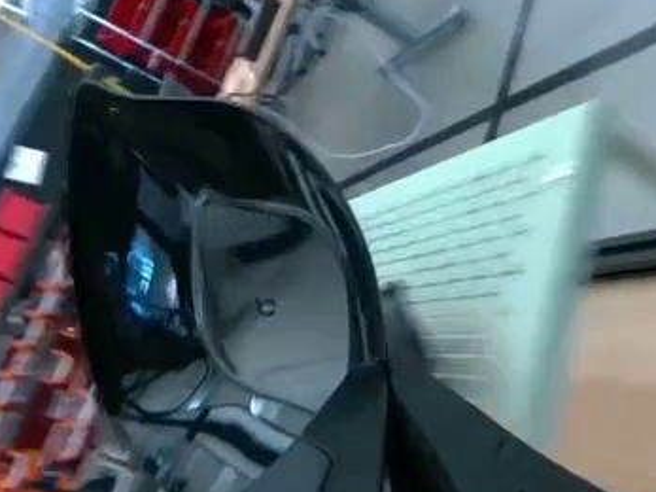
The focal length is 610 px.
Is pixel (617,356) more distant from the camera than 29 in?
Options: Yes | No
No
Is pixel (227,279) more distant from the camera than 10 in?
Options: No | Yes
No
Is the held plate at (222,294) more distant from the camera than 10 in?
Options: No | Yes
No
